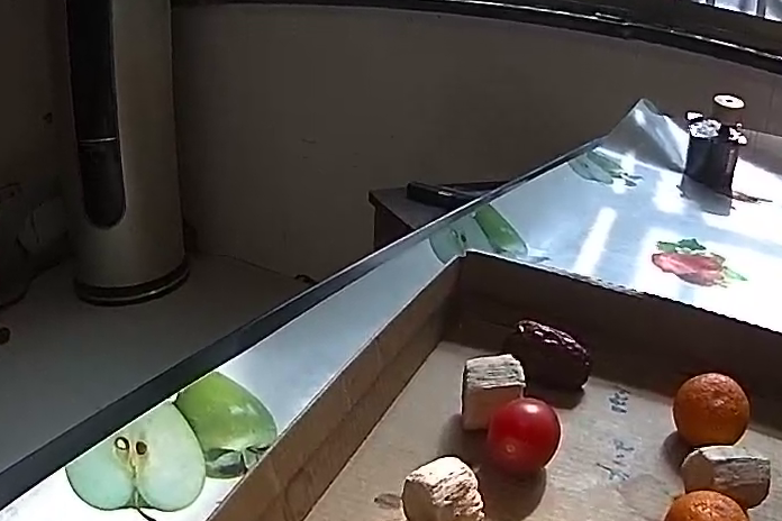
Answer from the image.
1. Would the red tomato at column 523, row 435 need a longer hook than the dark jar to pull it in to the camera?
no
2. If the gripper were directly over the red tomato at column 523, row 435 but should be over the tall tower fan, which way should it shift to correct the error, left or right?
left
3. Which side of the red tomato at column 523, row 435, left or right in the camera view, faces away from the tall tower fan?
right
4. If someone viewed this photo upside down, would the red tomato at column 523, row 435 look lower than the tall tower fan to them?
no
